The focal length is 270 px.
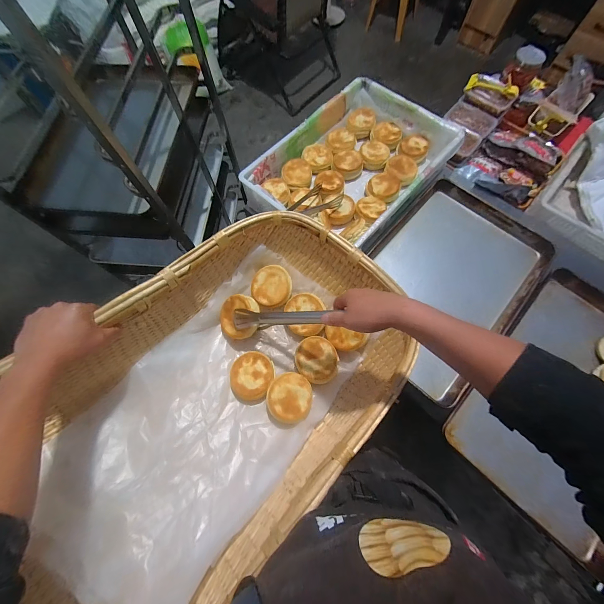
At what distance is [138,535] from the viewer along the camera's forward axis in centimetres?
46.3

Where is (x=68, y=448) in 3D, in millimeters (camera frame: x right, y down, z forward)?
(-408, 256, 481)

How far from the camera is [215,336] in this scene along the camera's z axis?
2.147 ft

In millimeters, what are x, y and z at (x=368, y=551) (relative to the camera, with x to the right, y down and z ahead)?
(60, 226, 249)

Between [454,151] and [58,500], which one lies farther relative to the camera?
[454,151]

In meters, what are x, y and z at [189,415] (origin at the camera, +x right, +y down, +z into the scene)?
(-0.237, 0.240, 0.582)

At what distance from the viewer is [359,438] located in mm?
459

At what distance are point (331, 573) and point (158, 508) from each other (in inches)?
16.24

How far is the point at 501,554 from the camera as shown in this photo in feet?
4.127

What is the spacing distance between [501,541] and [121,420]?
1.722 metres

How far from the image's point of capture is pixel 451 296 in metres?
0.808

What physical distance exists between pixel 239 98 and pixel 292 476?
8.304ft

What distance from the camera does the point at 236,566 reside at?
16.04 inches

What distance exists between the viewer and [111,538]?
0.449 metres

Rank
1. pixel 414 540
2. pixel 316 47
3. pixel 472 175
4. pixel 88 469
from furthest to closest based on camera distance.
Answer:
pixel 316 47 > pixel 472 175 > pixel 88 469 > pixel 414 540

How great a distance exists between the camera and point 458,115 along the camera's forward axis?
1.071 m

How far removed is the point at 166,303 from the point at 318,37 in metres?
2.576

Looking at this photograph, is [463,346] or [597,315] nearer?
[463,346]

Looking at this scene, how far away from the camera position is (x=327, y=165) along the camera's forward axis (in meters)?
0.907

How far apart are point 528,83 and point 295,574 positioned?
158.0 centimetres

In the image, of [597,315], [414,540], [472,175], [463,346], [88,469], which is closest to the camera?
[414,540]

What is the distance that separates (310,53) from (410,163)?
1.917m

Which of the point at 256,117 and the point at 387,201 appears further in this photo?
the point at 256,117
